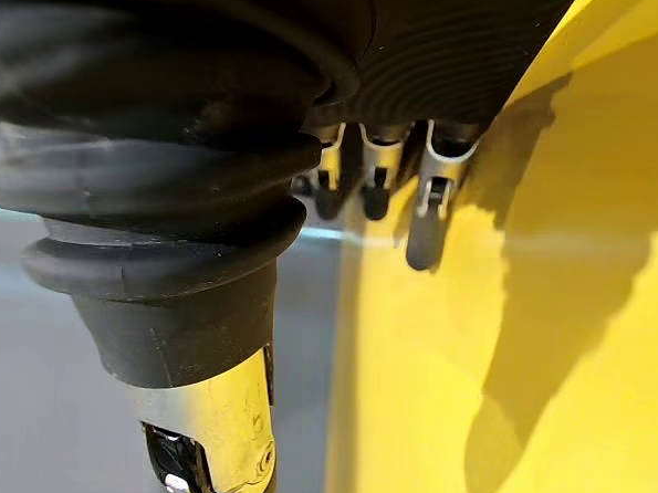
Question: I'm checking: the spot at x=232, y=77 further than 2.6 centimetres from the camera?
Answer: Yes.

